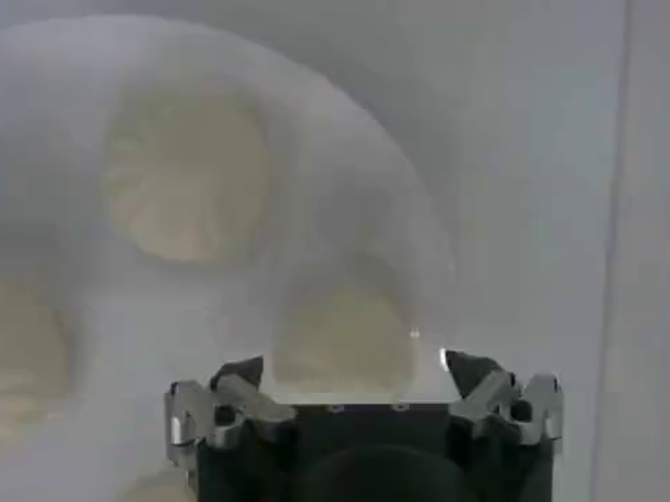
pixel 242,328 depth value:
22.9 cm
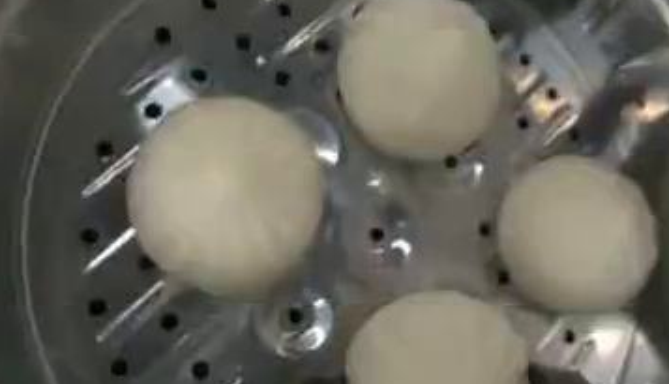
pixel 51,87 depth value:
24.8 cm
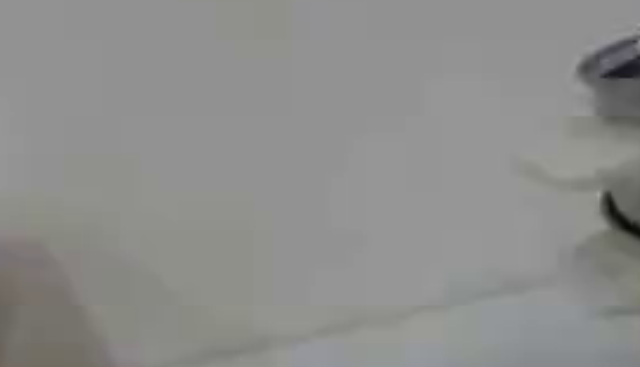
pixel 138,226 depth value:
75.2 cm
